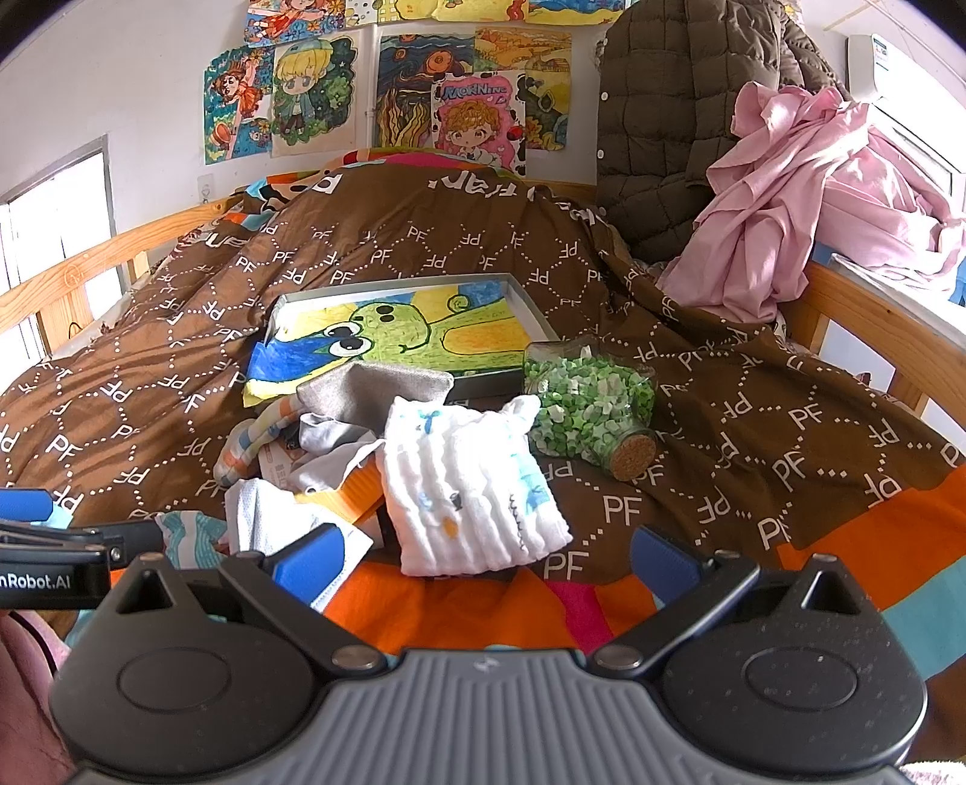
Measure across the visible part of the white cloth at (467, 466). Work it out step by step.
Real size ≈ 11.7 cm
Opposite edges: (455, 405), (489, 570)
Size in pixels = √((489 - 455)² + (570 - 405)²) = 168 px
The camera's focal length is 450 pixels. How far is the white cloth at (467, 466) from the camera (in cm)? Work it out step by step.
Depth = focal length · real size / size in pixels = 450 · 11.7 / 168 = 31.3 cm
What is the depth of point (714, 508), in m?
0.328
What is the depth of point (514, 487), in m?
0.293
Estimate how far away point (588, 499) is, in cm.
36.0
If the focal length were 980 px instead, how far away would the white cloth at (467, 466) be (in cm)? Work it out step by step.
Depth = focal length · real size / size in pixels = 980 · 11.7 / 168 = 68.2 cm
